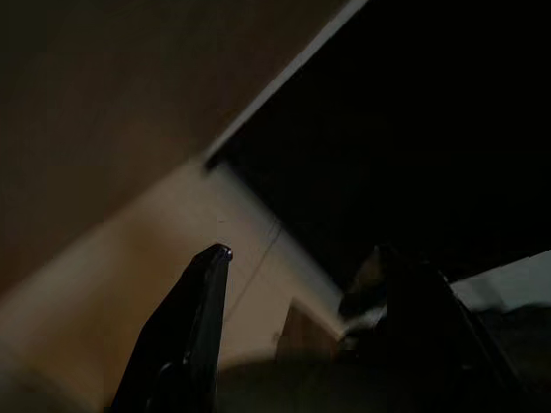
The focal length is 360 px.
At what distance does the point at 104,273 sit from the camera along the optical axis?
2.790 ft

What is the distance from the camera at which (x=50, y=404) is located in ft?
2.60

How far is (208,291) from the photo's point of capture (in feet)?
0.28

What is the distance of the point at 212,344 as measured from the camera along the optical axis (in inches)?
3.37

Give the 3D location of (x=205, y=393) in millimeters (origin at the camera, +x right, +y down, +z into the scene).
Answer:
(-14, 38, 74)

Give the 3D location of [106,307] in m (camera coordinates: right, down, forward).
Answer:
(-0.390, 0.234, 0.835)

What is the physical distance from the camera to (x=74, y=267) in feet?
2.71

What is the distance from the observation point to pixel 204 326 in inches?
3.12

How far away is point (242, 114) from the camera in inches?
30.27

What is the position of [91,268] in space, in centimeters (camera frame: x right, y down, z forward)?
(-42.8, 14.5, 84.0)

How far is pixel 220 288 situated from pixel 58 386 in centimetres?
92.7

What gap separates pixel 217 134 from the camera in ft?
2.56

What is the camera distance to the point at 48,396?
31.31 inches
